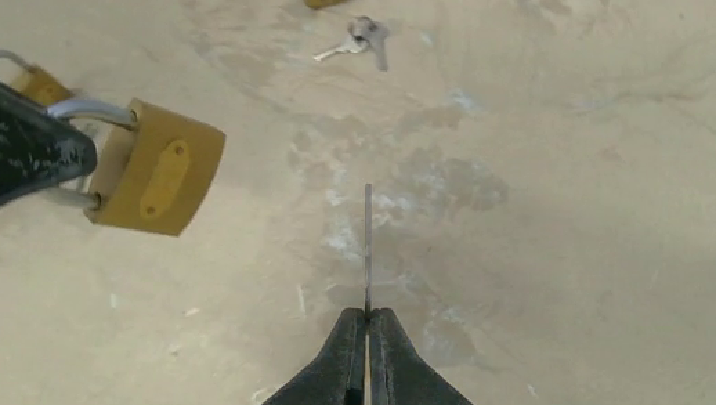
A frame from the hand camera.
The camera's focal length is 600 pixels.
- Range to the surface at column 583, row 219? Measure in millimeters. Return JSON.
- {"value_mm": 296}
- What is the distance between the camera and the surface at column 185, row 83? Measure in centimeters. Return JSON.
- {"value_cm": 39.2}
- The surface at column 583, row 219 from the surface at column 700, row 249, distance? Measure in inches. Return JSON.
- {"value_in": 2.2}
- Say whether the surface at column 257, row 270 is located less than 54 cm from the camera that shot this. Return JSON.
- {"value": true}
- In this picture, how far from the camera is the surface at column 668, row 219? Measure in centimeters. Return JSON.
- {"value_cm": 28.6}
